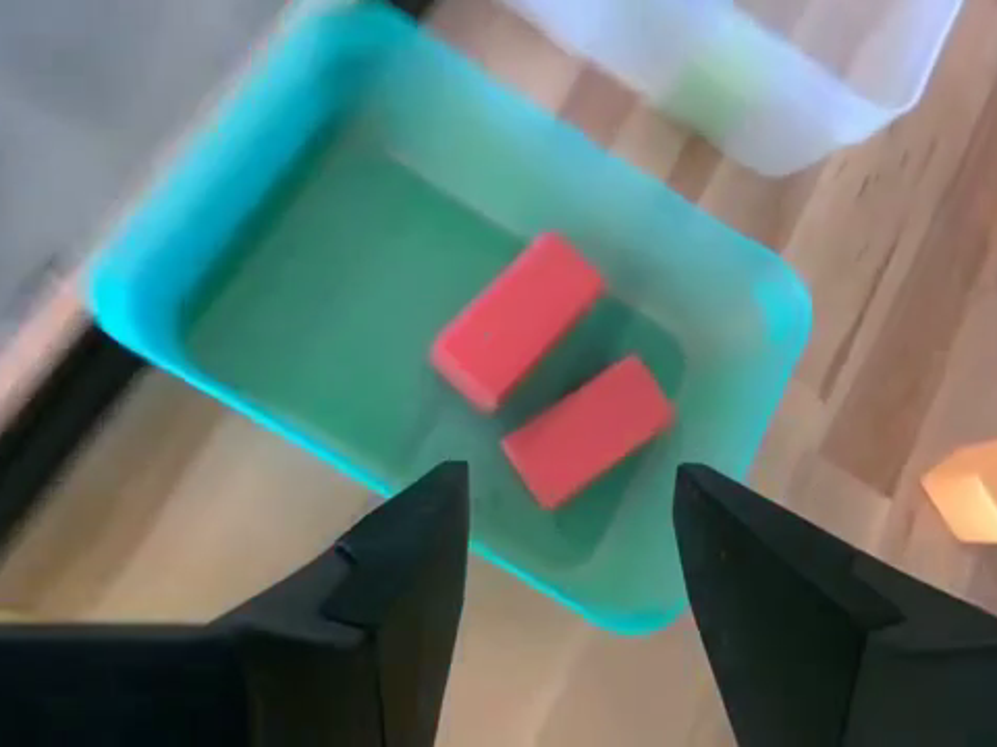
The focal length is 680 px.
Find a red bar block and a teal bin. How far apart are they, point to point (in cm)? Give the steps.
Red bar block: pixel (611, 416), depth: about 24.5 cm
Teal bin: pixel (372, 177), depth: about 26.3 cm
Offset in the image plane: about 13.0 cm
Depth offset = 26.3 - 24.5 = 1.8 cm
Straight-line distance = sqrt(offset in the image plane^2 + depth offset^2) = sqrt(13.0^2 + 1.8^2) = 13.1 cm
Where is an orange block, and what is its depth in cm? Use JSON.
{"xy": [989, 490], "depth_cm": 25.6}
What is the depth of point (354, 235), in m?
0.257
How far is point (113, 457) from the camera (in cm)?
22.6
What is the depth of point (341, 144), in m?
0.260
